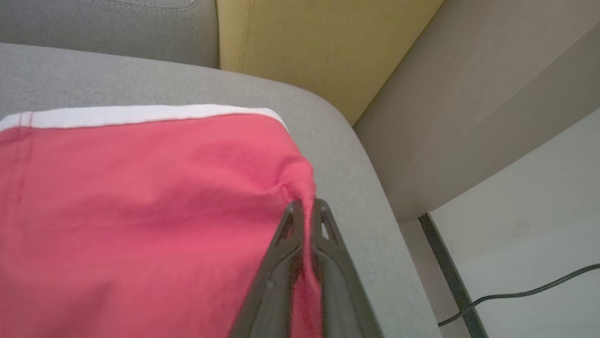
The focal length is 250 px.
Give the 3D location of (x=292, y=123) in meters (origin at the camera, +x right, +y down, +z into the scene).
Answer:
(-0.008, -0.048, 0.273)

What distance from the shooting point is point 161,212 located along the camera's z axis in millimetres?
151

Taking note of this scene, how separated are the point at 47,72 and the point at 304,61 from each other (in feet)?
1.010

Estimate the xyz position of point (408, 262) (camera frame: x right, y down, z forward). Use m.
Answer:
(0.099, 0.086, 0.224)

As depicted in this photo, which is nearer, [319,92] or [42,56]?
[42,56]

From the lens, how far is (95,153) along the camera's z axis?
0.169m

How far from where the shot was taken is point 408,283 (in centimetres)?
21.1

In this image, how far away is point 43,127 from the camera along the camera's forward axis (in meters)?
0.174

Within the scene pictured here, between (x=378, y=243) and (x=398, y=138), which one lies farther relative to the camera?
(x=398, y=138)

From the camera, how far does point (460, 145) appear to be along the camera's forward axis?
0.408 m

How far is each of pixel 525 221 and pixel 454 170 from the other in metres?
0.207

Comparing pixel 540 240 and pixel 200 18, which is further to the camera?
pixel 540 240

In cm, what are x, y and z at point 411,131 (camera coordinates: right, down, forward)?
(20.7, -7.0, 47.3)

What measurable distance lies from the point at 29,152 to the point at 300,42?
0.333 metres

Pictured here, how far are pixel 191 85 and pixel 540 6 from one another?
0.415 meters

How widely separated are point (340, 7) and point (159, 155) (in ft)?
1.022

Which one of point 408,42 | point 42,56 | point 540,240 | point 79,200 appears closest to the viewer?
point 79,200

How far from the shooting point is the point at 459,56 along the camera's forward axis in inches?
15.41

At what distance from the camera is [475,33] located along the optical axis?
0.369 metres

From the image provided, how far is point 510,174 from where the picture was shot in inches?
21.32

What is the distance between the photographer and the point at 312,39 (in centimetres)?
38.2

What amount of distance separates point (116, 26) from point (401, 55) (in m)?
0.439

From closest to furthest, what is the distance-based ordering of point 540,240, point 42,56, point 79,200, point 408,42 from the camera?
point 79,200, point 42,56, point 408,42, point 540,240
